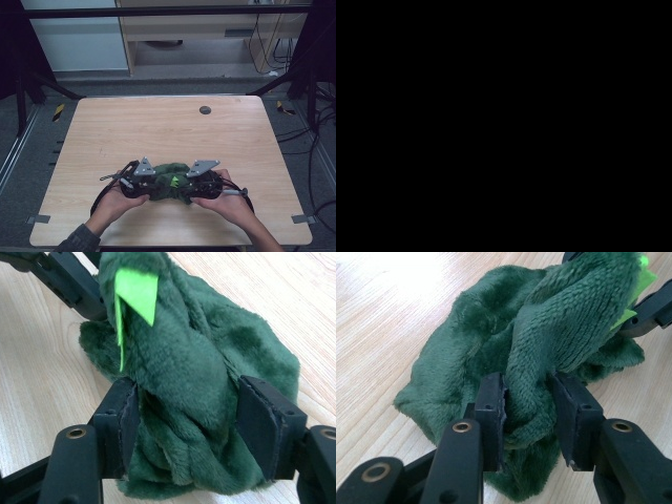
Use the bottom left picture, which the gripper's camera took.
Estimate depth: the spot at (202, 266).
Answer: About 9.8 inches.
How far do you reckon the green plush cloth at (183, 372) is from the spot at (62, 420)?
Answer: About 4.3 inches.
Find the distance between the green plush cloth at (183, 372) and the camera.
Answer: About 4.0 inches.
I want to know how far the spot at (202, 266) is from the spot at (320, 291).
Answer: About 4.9 inches.
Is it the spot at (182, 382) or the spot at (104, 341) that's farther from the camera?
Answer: The spot at (104, 341).
